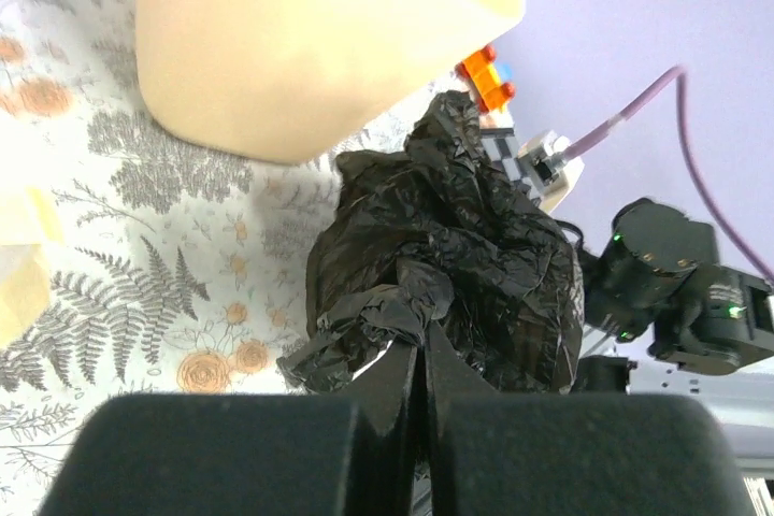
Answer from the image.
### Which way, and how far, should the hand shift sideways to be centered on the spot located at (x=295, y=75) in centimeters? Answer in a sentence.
The side offset from the fingertips to the spot located at (x=295, y=75) works out to 9.3 cm to the left.

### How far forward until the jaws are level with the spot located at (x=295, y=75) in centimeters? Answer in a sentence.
In the gripper's forward direction, the gap from the tips to the spot located at (x=295, y=75) measures 22.7 cm.

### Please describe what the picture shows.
A gripper holds a crumpled black plastic bag above a surface with a floral and fern pattern, with a cream-coloured object, a purple cable and a black robotic arm nearby.

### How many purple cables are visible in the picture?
One.

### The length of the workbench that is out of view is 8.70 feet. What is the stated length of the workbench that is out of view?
8.70 feet.

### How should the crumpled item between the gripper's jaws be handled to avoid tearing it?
Grip it gently and lift slowly.

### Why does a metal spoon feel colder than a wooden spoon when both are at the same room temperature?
Metal conducts heat away from the hand more quickly than wood does.

